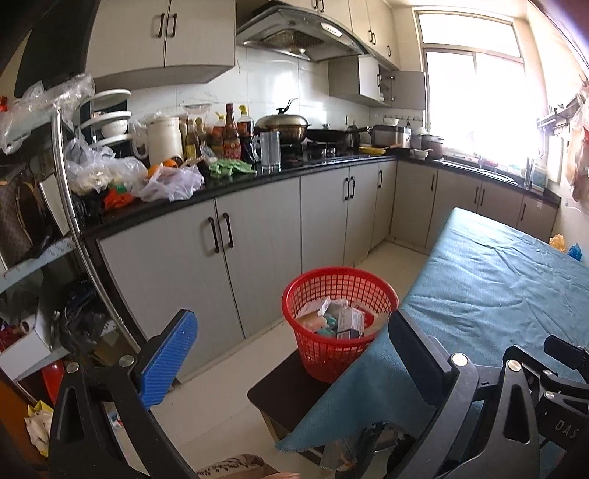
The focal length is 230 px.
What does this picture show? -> It shows a cluttered home kitchen seen from a gripper-mounted camera, with cabinets, a long counter and a covered table.
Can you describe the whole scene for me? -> This is a kitchen with pale cabinets along the walls and a dark countertop crowded with bottles, bags and cookware beneath a range hood. A table with a blue cover stands on the right, next to a red basket filled with assorted items. Bright light comes in through a tall window at the back, and black gripper parts show at the bottom of the view.
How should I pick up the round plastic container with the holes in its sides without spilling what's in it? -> Hold it by the rim on opposite sides and keep it level as you lift.
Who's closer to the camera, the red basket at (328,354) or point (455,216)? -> The red basket at (328,354)
